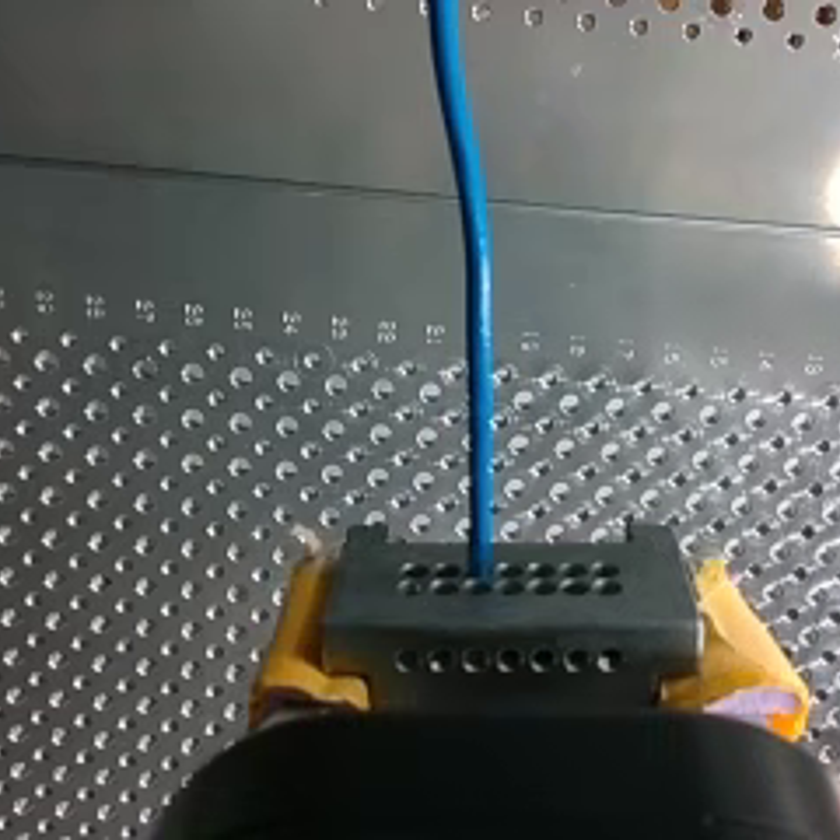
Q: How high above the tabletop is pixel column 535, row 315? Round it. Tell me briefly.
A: Its height is 0.00 m.
